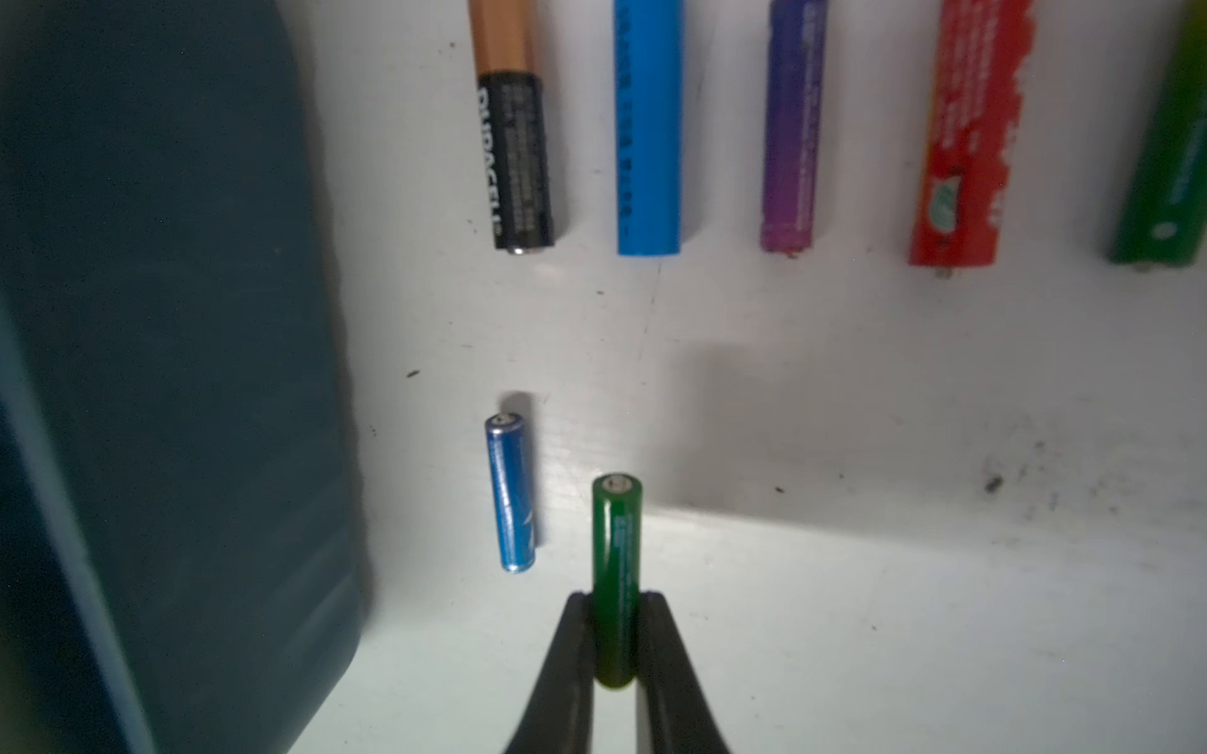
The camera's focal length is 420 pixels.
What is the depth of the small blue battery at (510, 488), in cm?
11.5
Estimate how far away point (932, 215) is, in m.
0.078
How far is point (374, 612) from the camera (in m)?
0.152
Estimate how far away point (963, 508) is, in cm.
10.1
